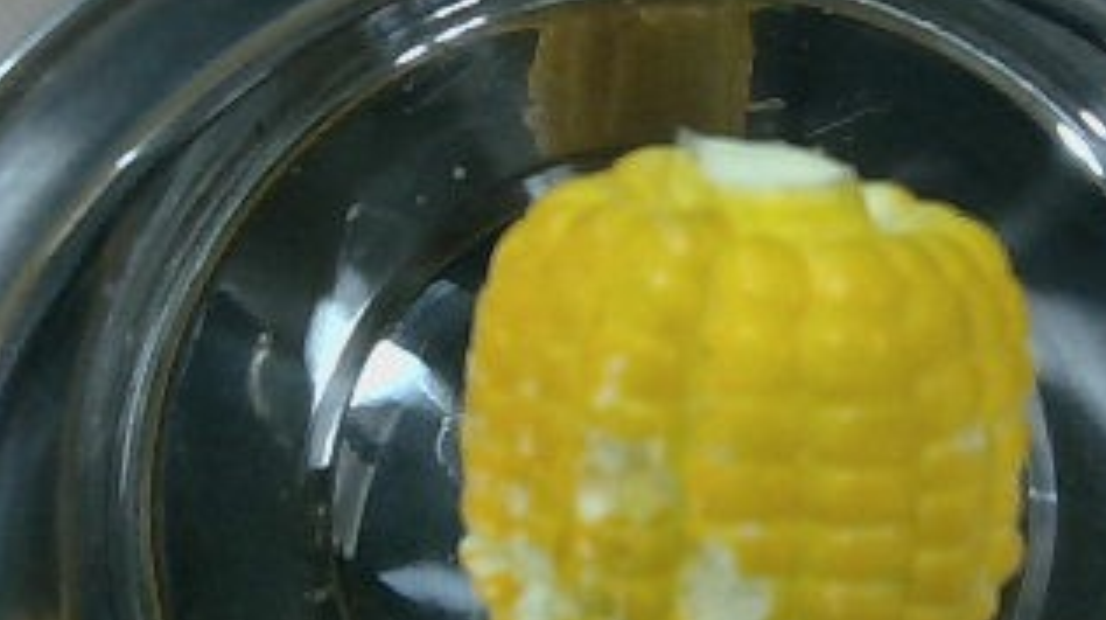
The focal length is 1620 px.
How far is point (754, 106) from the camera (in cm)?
25.5
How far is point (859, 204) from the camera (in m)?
0.147
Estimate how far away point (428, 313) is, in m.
0.282
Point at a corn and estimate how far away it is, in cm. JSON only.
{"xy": [743, 425], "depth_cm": 13.5}
